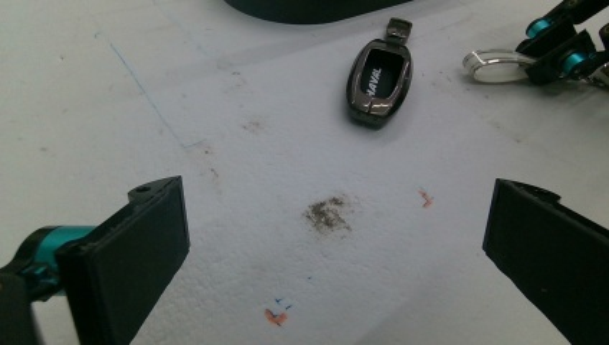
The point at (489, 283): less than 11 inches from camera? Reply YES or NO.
YES.

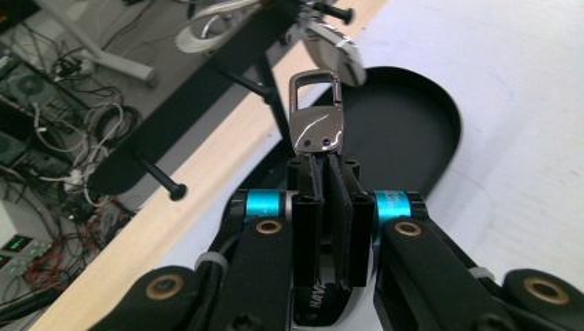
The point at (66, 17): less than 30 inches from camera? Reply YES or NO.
NO.

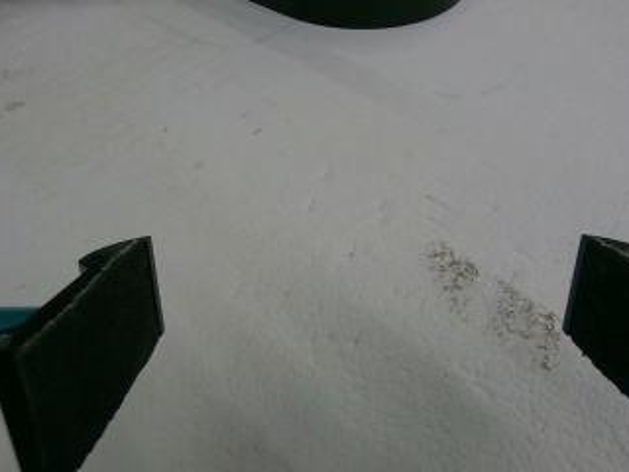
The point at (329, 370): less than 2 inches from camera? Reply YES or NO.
NO.

